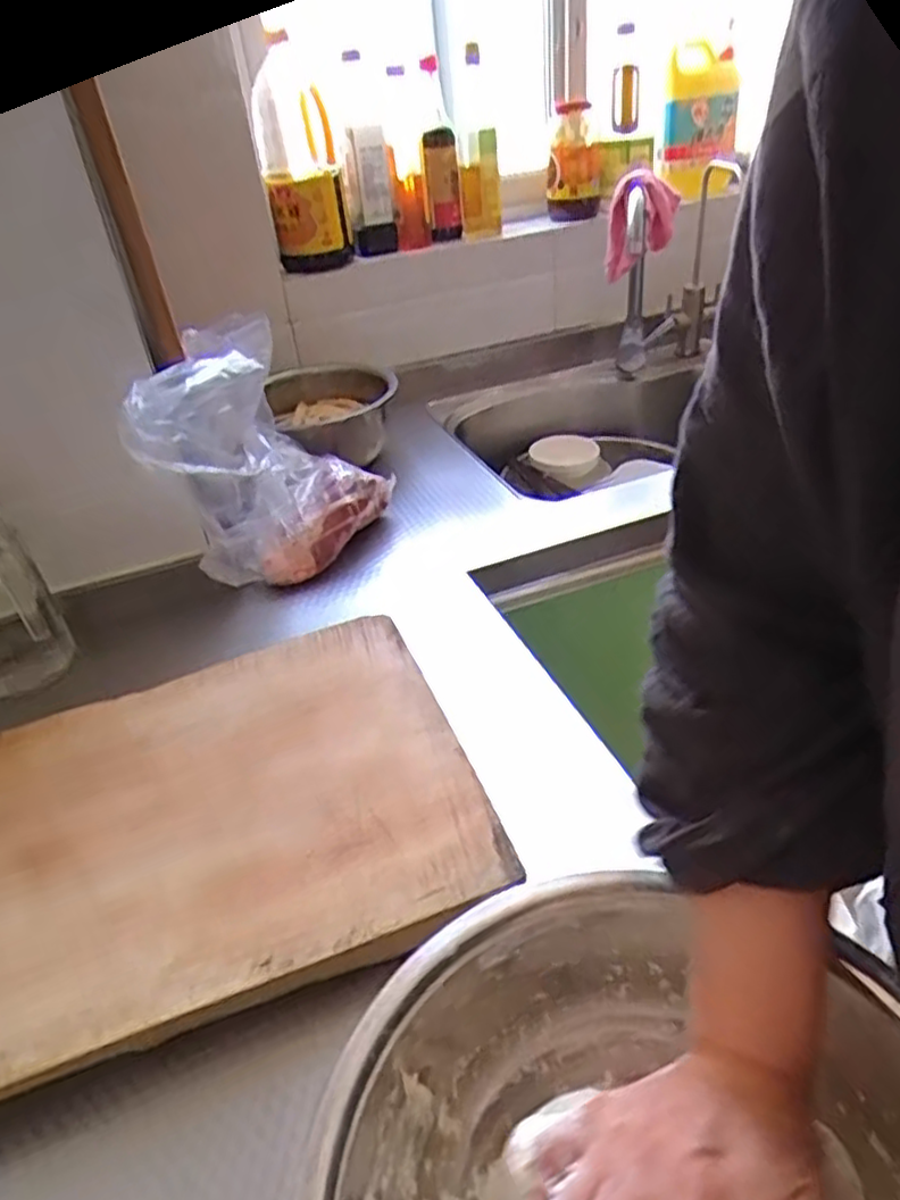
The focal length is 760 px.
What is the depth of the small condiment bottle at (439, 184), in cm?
120.6
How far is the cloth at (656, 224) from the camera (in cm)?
109.0
